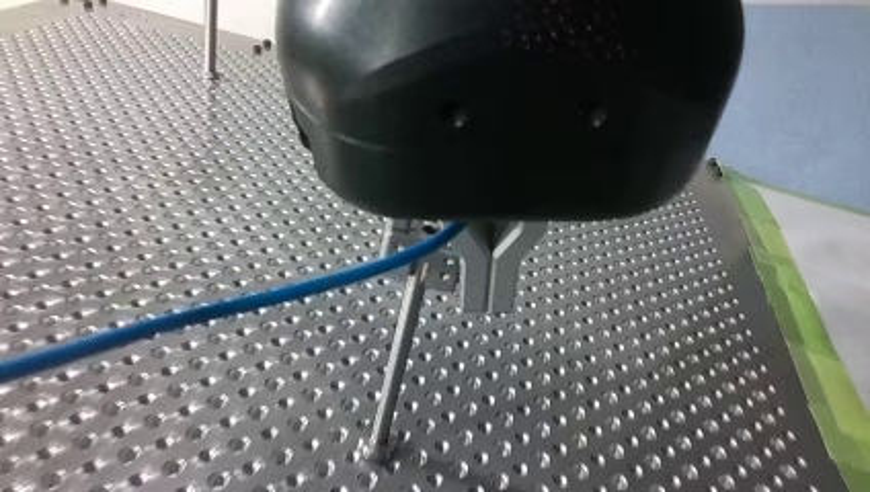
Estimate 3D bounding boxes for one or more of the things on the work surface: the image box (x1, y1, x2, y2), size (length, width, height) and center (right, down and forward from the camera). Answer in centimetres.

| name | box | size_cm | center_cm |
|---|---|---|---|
| metal post | [365, 262, 429, 461] | [1.1, 0.9, 10.1] | [-1.6, 5.6, 26.7] |

